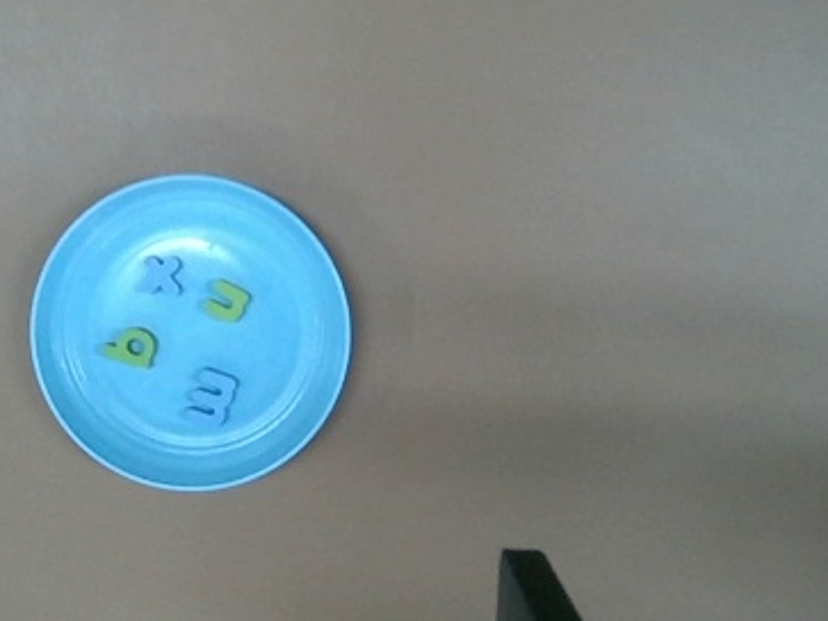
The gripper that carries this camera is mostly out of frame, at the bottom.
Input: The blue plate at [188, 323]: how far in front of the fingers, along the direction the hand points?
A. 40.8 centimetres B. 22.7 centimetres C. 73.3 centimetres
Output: A
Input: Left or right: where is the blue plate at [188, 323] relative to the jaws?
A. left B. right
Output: A
